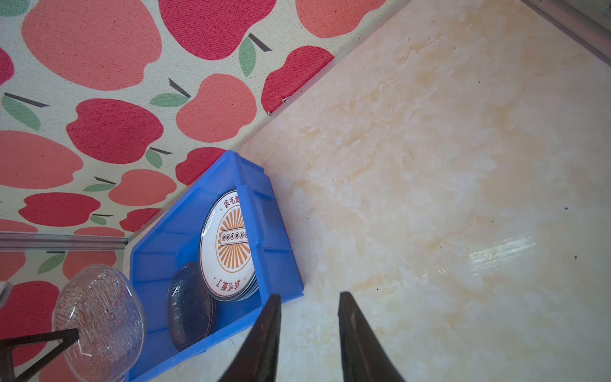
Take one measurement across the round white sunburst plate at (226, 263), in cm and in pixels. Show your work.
Actual span ≈ 17.5 cm
Opposite edges: (213, 205), (234, 299)
Span in pixels = √((234 − 213)² + (299 − 205)²) = 96 px
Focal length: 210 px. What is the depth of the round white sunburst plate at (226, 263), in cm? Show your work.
Distance from the camera = focal length × actual span ÷ span in pixels = 210 × 17.5 ÷ 96 = 38.3 cm
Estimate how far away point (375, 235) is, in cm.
29.2
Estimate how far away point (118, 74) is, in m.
0.359
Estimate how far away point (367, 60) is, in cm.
36.4
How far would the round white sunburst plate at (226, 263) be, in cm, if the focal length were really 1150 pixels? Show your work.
Distance from the camera = focal length × actual span ÷ span in pixels = 1150 × 17.5 ÷ 96 = 209.6 cm
